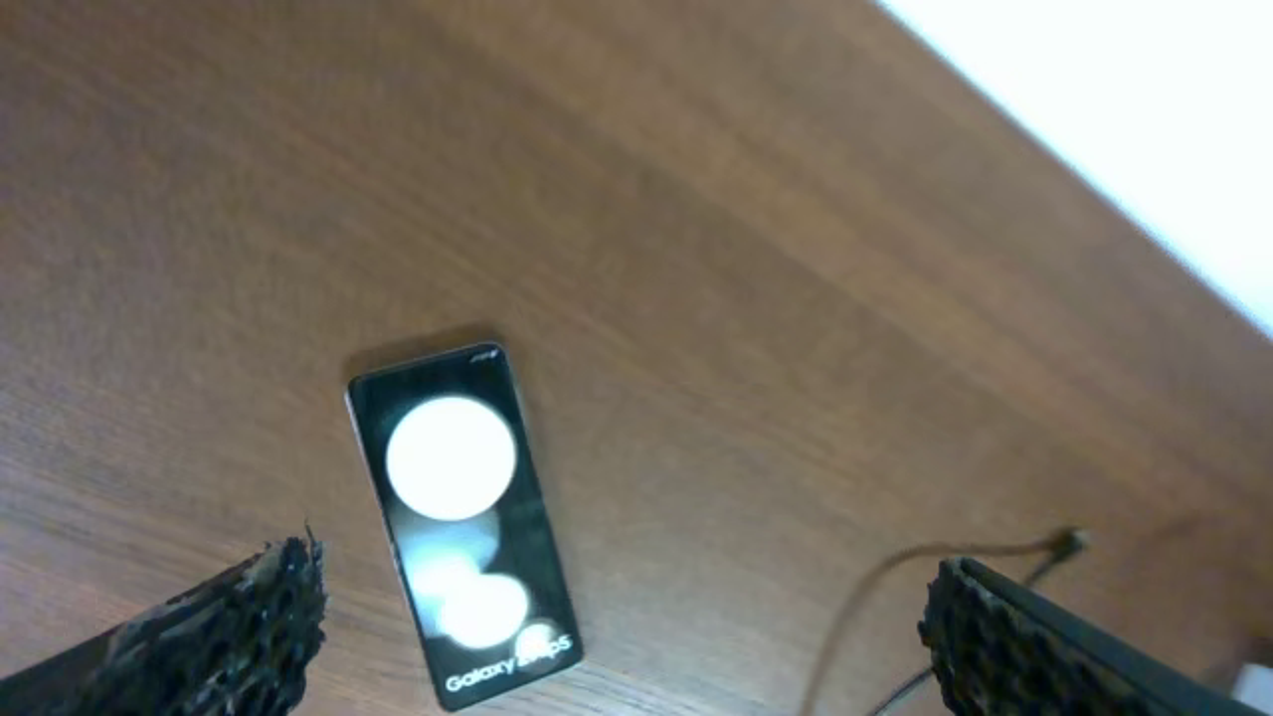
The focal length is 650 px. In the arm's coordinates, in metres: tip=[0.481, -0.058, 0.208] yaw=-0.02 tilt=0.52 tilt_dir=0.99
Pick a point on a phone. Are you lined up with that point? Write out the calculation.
Phone: at (434, 406)
Going straight down, the gripper lands at: (502, 420)
Offset right in the picture: about -0.030 m
Offset up in the picture: about 0.006 m
Picture right, in the arm's axes = (cos(yaw), sin(yaw)) = (cos(-0.02), sin(-0.02)) = (1.000, -0.020)
Picture up, in the arm's axes = (-sin(yaw), cos(yaw)) = (0.020, 1.000)
Move = offset right * picture right + offset up * picture up = -0.030 * (1.000, -0.020) + 0.006 * (0.020, 1.000) = (-0.030, 0.007) m
New position = tip + move = (0.481, -0.058) + (-0.030, 0.007) = (0.451, -0.051) m
Length of the move = sqrt((-0.030)^2 + 0.007^2) = 0.031 m
Lined up (within 0.02 m)? 0.031 >= 0.02, so no
